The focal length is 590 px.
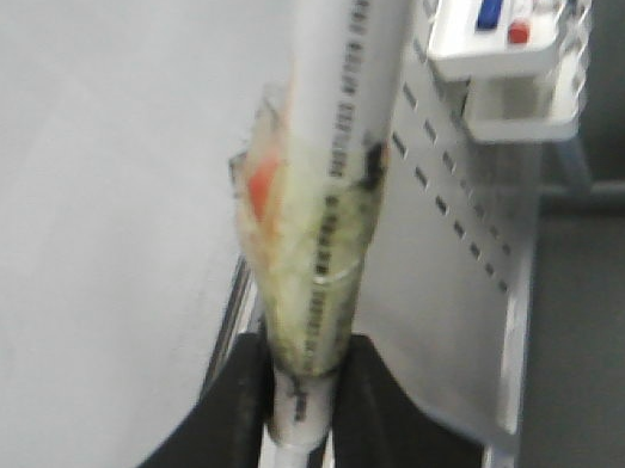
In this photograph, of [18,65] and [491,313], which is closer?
[18,65]

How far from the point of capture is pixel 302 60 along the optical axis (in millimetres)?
70

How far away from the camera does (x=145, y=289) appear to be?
19.4 centimetres

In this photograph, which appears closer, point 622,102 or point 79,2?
point 79,2

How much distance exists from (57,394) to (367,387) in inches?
4.46

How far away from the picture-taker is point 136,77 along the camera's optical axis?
19.0cm

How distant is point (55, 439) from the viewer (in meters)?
0.169

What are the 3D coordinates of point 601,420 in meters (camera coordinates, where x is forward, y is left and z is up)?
(0.888, -0.423, -0.273)

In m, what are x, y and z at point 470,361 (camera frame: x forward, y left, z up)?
(0.488, -0.128, -0.103)

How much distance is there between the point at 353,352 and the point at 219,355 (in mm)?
131

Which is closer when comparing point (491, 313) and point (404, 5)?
point (404, 5)

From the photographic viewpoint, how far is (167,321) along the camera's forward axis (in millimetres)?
203

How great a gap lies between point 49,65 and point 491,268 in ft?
1.496

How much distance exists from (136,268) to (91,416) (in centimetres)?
4.6

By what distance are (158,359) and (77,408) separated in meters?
0.032

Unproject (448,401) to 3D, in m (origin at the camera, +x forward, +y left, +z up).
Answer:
(0.426, -0.096, -0.119)

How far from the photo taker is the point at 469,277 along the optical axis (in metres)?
0.490

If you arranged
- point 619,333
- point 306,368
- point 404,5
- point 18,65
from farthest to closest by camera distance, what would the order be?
1. point 619,333
2. point 18,65
3. point 306,368
4. point 404,5

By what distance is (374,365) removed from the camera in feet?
0.328

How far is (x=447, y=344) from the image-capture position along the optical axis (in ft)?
1.456

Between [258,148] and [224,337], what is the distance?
153mm

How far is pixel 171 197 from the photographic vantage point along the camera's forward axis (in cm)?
20.3

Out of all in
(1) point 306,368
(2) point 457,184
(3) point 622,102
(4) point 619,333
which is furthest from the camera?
(3) point 622,102
